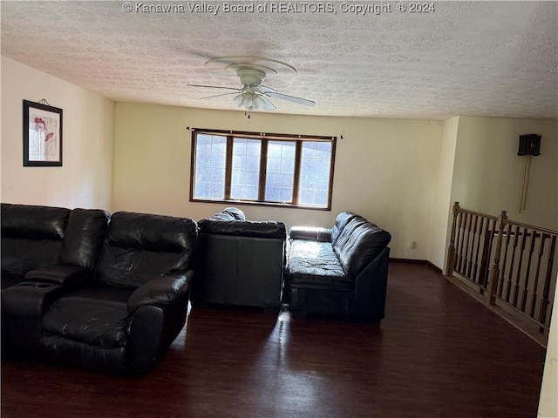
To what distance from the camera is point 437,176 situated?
236 inches

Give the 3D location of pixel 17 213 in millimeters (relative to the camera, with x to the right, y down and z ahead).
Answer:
(-2172, 40, 3102)

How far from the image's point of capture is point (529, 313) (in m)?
3.81

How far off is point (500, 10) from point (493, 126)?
3860 millimetres

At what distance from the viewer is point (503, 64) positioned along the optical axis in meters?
2.88

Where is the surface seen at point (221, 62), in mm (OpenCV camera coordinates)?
(-492, -1267, 3227)

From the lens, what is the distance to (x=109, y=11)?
234 centimetres

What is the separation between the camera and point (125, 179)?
241 inches

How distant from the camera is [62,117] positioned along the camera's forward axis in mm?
4477

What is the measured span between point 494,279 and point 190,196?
4.48 meters

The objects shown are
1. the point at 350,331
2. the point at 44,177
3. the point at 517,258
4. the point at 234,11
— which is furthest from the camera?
the point at 517,258

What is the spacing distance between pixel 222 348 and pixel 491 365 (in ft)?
6.86

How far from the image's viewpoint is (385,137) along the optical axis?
5.98 metres

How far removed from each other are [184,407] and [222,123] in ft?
15.2

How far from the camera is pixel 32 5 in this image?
7.60 feet

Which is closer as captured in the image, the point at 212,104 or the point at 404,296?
the point at 404,296

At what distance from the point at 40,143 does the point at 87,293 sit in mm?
2268

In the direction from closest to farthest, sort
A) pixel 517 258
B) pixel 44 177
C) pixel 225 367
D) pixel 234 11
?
pixel 234 11 < pixel 225 367 < pixel 44 177 < pixel 517 258

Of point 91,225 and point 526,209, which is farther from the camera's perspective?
point 526,209

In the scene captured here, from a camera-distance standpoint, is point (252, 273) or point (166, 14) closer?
point (166, 14)

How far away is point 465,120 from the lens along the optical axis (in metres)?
5.34

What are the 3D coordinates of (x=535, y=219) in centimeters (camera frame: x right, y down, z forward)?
(381, 15, 555)

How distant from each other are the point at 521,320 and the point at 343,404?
262cm
